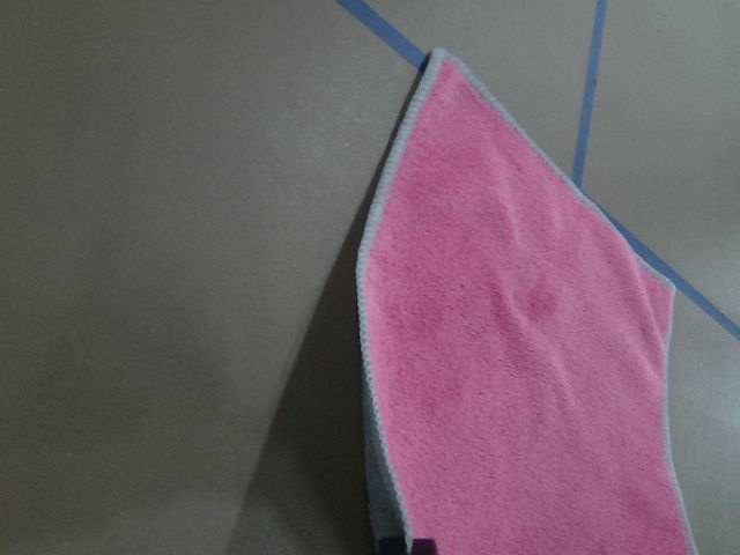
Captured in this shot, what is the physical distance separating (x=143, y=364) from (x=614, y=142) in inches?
12.46

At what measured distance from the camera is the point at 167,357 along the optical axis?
170mm

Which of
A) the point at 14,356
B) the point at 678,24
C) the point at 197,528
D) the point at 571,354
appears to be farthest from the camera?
the point at 678,24

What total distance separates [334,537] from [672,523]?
0.24 meters

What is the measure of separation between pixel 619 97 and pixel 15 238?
35.9 centimetres

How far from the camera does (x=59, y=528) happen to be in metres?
0.15

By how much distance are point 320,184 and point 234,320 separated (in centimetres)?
6.5

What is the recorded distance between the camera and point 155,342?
168mm

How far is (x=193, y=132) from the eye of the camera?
0.18 meters

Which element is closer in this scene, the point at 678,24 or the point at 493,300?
the point at 493,300

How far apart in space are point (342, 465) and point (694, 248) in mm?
337

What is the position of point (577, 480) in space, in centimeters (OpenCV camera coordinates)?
(10.6, 10.3, 27.5)

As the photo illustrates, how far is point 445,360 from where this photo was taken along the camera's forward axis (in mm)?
232

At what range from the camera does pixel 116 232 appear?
16.5cm

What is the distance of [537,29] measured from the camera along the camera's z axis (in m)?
0.31

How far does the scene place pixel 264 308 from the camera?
0.627 ft

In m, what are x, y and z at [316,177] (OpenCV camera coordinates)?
(-0.021, -0.040, 0.211)

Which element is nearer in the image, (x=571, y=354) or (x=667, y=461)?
(x=571, y=354)

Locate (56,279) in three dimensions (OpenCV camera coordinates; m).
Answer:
(-0.090, 0.000, 0.154)

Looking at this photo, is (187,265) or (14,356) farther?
(187,265)

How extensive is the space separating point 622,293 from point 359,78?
0.21 metres

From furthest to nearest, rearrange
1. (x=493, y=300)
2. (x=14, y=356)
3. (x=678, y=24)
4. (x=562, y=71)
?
(x=678, y=24), (x=562, y=71), (x=493, y=300), (x=14, y=356)

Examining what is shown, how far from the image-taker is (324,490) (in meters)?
0.20
